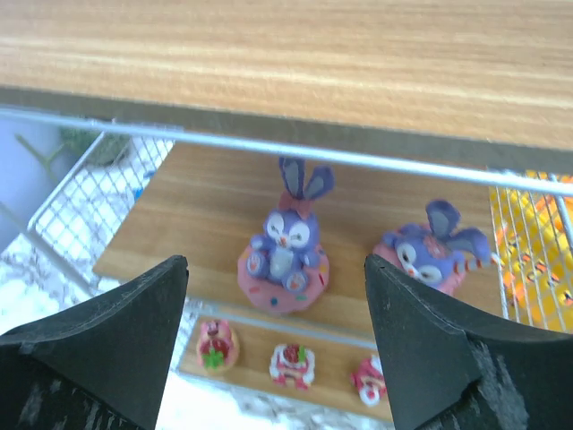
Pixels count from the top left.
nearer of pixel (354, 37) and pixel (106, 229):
Pixel (354, 37).
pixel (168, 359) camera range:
12.2 cm.
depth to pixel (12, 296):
52.6 cm.
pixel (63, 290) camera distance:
52.9 cm.
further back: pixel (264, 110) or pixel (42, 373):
Pixel (264, 110).
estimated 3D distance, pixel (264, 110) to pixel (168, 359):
9.0 cm.
